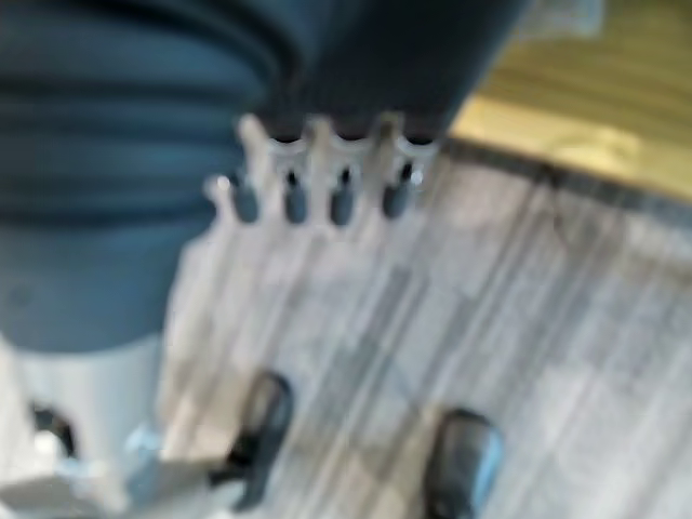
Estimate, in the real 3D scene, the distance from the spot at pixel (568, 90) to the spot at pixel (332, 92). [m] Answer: 0.270 metres
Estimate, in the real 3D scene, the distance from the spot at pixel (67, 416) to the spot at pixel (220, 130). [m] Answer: 0.114 metres
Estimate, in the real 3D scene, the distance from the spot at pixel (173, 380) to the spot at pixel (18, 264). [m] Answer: 0.542 metres
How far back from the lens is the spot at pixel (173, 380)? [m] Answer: 0.543 metres
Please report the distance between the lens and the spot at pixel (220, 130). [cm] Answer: 6.3 centimetres
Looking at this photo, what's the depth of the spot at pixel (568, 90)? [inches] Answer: 10.5 inches
